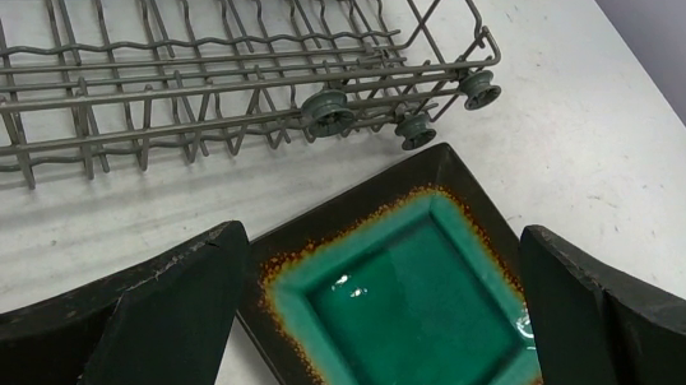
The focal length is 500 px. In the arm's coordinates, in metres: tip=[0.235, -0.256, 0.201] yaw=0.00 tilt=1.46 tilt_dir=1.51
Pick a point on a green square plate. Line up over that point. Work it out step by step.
Green square plate: at (384, 311)
Spot straight below the gripper: (248, 361)
Error right in the image ≈ 0.081 m
Error up in the image ≈ 0.038 m
Image right, in the arm's axes = (cos(yaw), sin(yaw)) = (cos(0.00), sin(0.00)) = (1.000, 0.000)
Image up, in the arm's axes = (-sin(yaw), cos(yaw)) = (0.000, 1.000)
Move = error right * image right + error up * image up = 0.081 * (1.000, 0.000) + 0.038 * (0.000, 1.000) = (0.081, 0.038) m
New position = tip + move = (0.235, -0.256) + (0.081, 0.038) = (0.316, -0.218) m
Length of the move = sqrt(0.081^2 + 0.038^2) = 0.089 m
Lined up already (within 0.02 m)? 0.089 >= 0.02, so no
